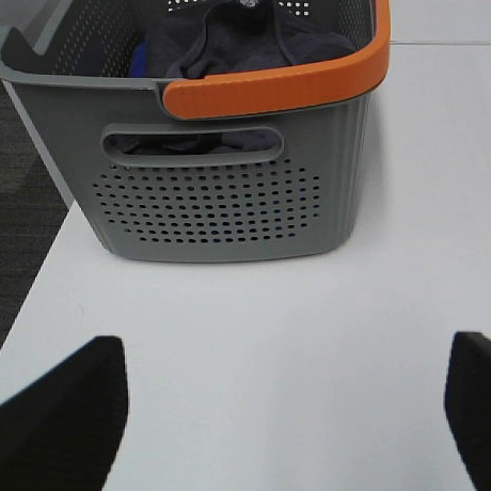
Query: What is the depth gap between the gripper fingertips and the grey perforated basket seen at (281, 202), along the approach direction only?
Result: around 0.279m
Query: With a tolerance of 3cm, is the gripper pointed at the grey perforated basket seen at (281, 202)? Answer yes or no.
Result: no
